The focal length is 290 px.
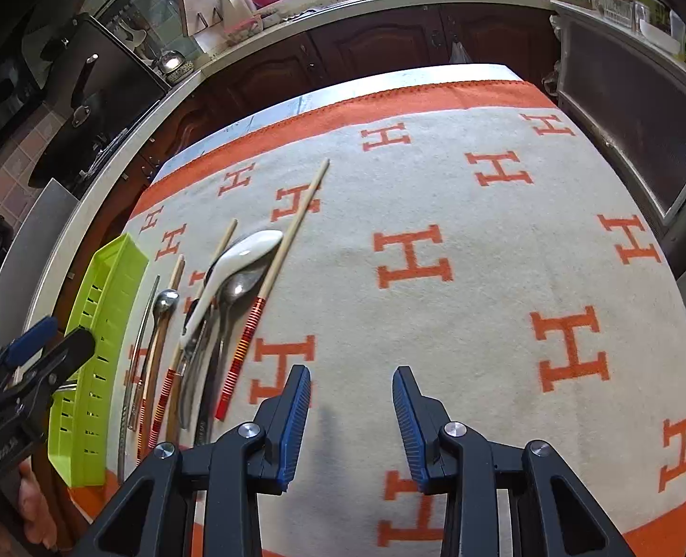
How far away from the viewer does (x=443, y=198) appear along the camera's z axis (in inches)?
7.90

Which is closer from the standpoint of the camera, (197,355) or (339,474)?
(339,474)

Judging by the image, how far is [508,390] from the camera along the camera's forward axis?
0.124 metres

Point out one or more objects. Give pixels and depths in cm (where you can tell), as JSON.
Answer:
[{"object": "steel spoon", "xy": [165, 301], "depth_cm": 23.8}, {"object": "white ceramic spoon", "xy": [237, 261], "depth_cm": 20.6}, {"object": "lime green utensil tray", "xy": [100, 310]}]

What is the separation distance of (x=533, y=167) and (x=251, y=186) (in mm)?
276

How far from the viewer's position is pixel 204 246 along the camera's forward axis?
0.887 ft

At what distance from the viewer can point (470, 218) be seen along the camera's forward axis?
185 millimetres

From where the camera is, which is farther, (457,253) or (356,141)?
(356,141)

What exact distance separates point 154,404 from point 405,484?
0.693ft

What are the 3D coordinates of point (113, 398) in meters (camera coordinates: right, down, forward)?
(-0.249, 0.120, 0.218)

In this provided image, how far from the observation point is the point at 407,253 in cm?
18.7

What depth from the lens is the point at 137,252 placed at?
29.0 cm

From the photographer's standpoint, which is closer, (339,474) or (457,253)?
(339,474)

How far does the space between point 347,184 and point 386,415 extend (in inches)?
7.30

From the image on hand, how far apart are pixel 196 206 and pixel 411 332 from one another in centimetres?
30.0

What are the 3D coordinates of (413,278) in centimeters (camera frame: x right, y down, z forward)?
(4.3, -0.1, 17.6)

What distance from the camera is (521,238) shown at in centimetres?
16.4

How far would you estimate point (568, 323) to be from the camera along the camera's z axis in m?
0.128
